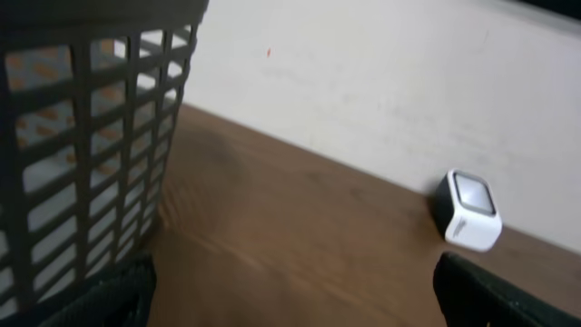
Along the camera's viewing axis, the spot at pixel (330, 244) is 42.3 cm out.
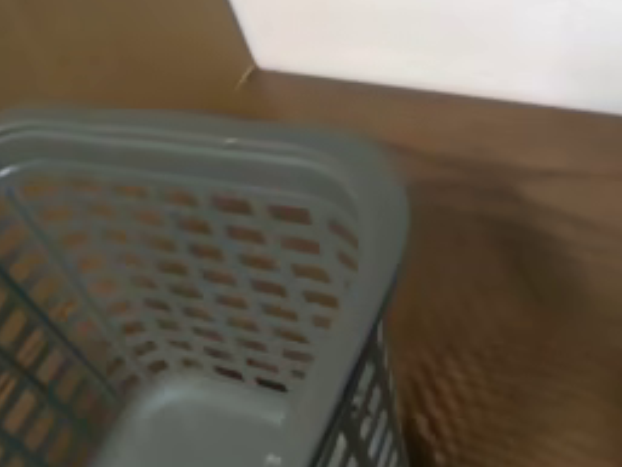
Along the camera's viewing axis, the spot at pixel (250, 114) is 83.5 cm out.
